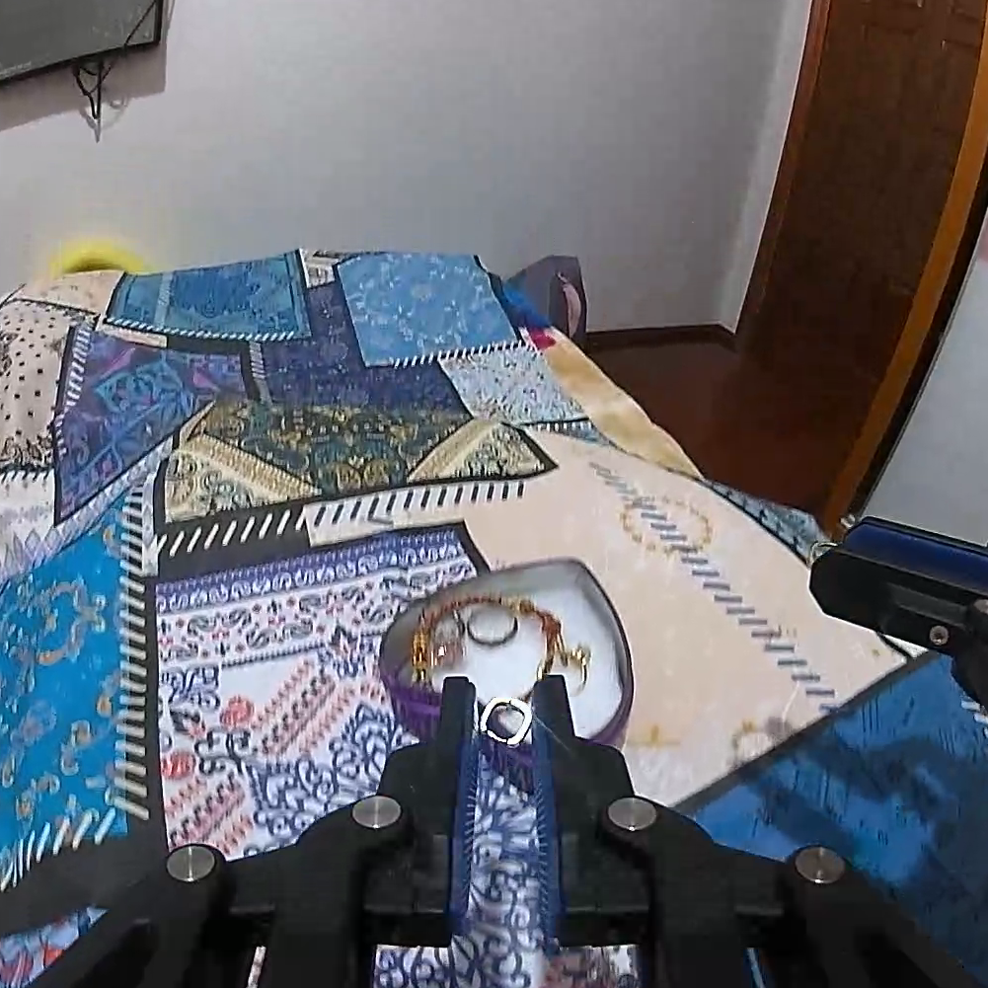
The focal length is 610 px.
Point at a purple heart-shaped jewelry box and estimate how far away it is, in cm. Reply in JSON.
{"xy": [610, 643], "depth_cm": 23.6}
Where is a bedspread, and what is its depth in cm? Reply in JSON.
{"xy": [269, 598], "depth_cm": 27.8}
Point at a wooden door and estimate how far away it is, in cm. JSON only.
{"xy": [881, 154], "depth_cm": 129.2}
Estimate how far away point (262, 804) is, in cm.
20.0
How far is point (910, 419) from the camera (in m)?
1.031
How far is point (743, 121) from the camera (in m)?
1.560
